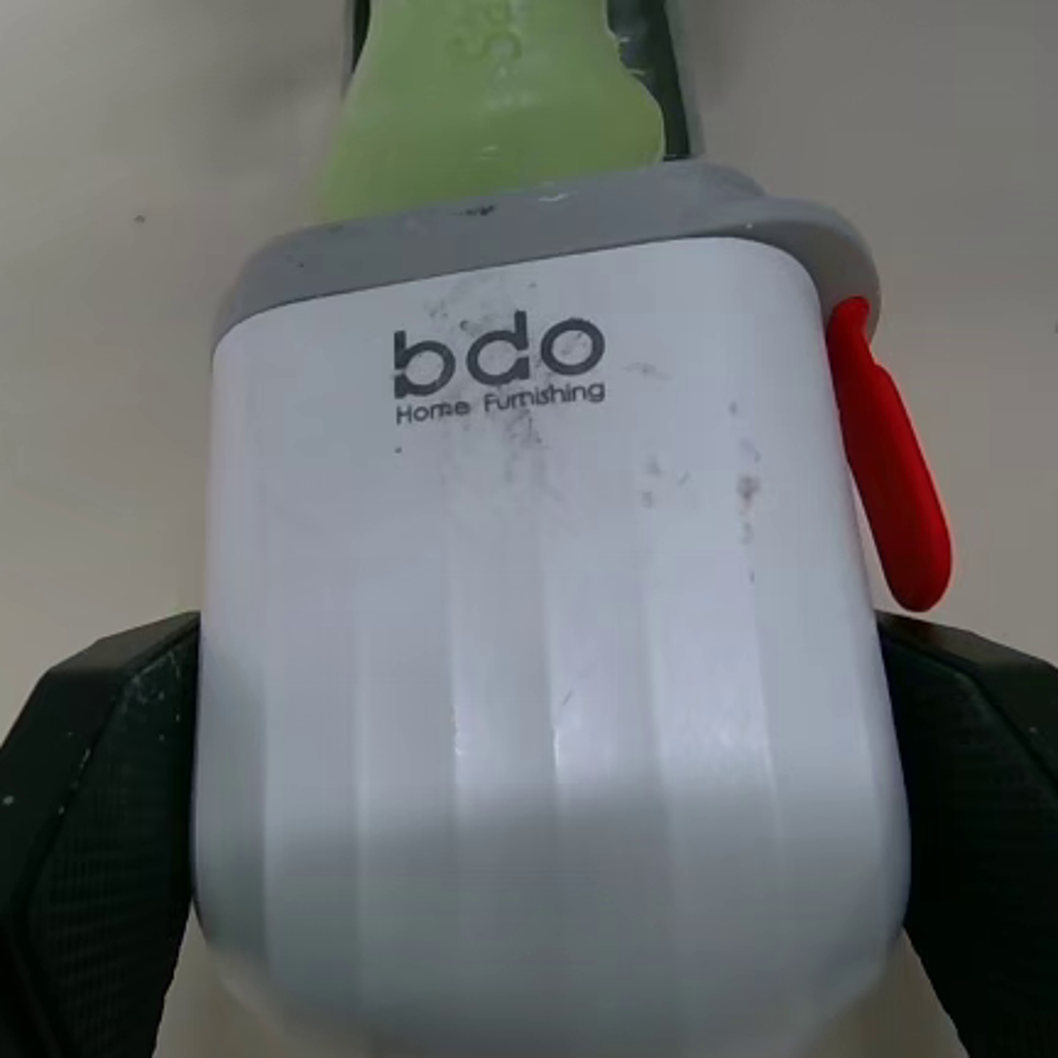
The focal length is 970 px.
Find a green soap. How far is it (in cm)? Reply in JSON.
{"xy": [476, 96], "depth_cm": 11.1}
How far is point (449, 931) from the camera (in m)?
0.069
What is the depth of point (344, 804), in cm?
7.1
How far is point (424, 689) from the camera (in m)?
0.073
